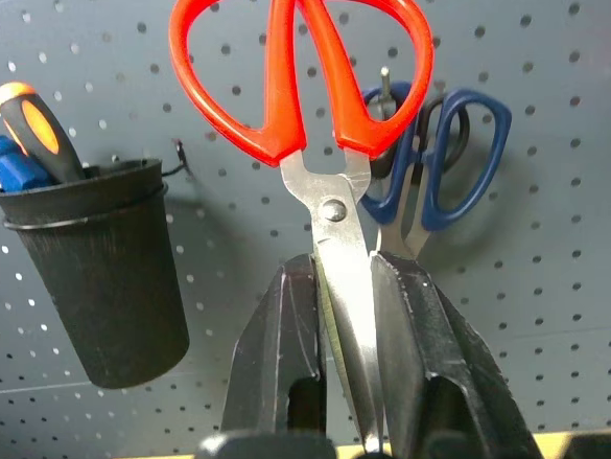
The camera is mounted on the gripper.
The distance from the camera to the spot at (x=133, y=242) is 21.6 cm.
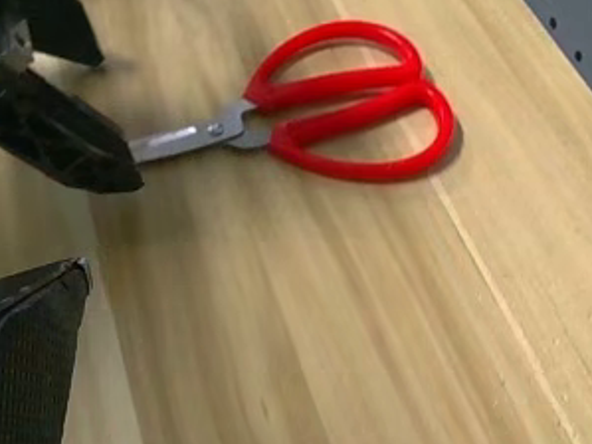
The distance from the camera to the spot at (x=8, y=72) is 23.7 cm.
